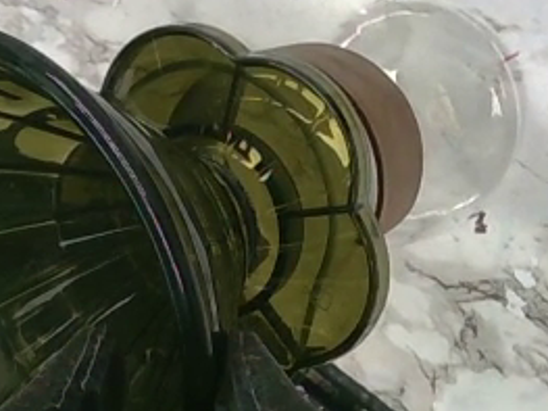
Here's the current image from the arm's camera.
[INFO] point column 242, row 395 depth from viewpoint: 10.9 centimeters
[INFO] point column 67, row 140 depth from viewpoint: 17.2 centimeters
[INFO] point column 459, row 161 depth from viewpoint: 31.4 centimeters
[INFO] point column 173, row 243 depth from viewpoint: 12.5 centimeters
